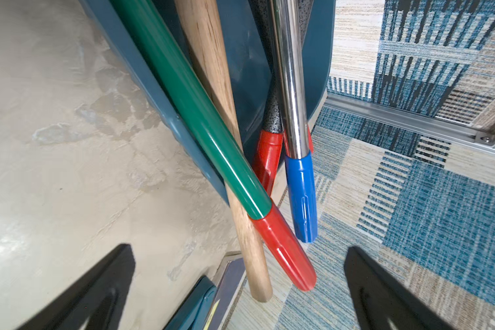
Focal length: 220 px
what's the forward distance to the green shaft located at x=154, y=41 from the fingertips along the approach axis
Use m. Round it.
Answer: To be level with the green shaft located at x=154, y=41, the gripper must still advance 0.06 m.
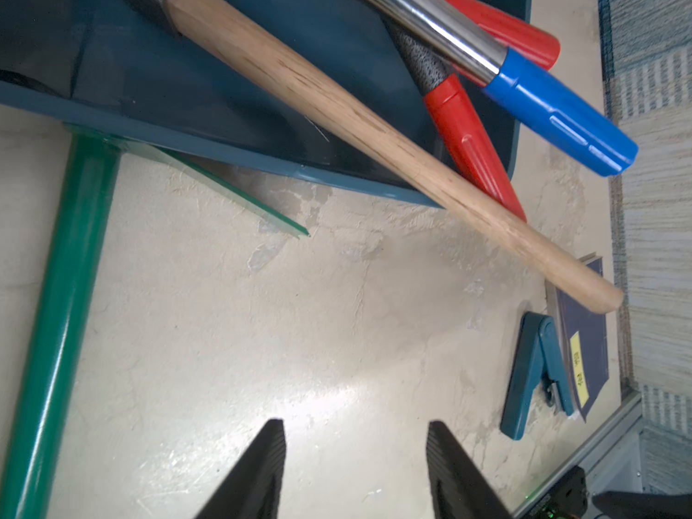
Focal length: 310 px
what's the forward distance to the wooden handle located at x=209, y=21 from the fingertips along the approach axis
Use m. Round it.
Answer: To be level with the wooden handle located at x=209, y=21, the gripper must still advance 0.15 m.
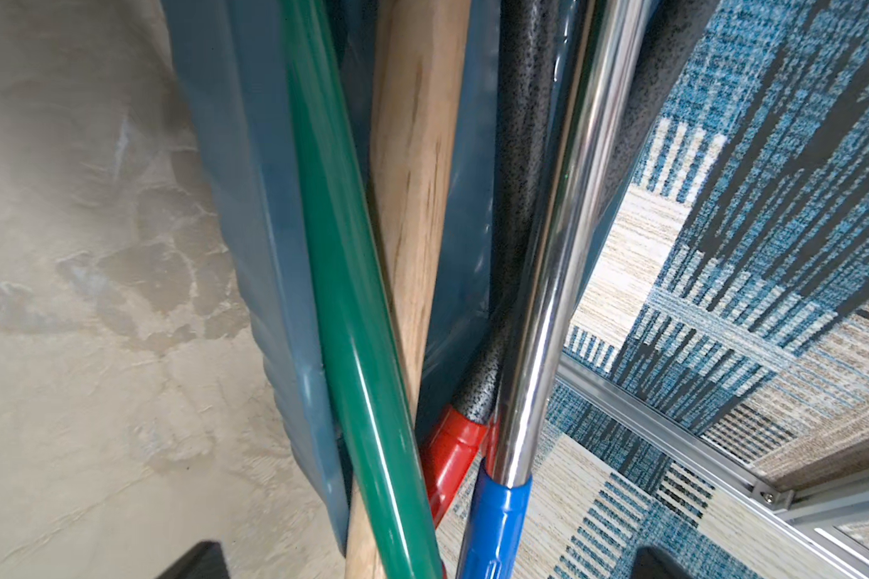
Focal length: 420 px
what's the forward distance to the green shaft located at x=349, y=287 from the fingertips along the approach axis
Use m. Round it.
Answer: To be level with the green shaft located at x=349, y=287, the gripper must still advance 0.04 m.
